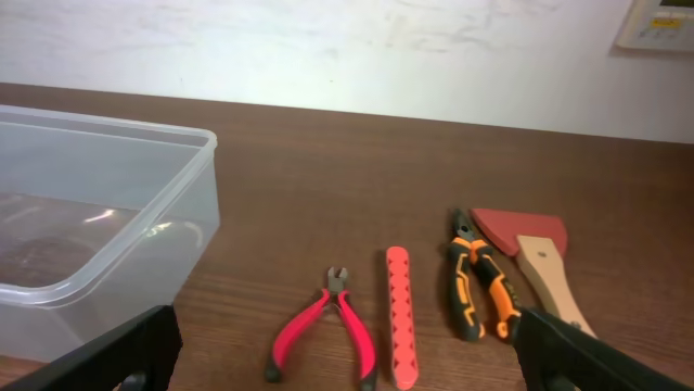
Does the wooden-handled scraper sit on the left-hand side of the gripper in this picture?
Answer:
no
What's the approach-axis offset to the wooden-handled scraper from the fingertips?
Answer:
approximately 0.23m
